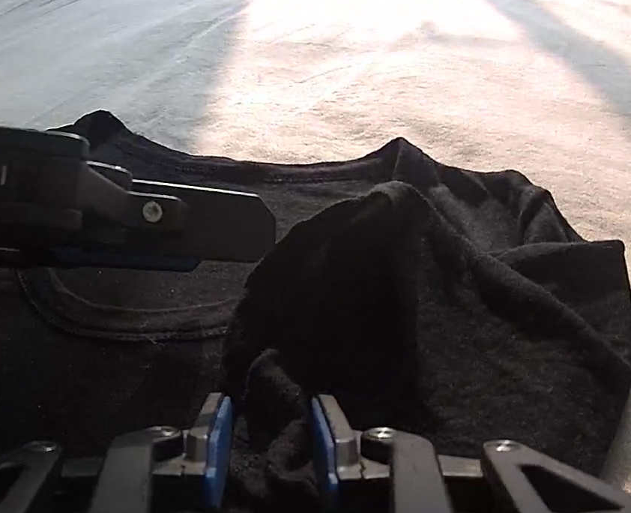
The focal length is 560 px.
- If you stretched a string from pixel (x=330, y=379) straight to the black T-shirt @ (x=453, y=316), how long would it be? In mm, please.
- approx 48mm
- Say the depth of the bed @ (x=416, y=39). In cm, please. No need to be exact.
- I'd estimate 42cm.
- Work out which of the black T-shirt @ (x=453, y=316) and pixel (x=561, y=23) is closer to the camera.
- The black T-shirt @ (x=453, y=316), it seems.
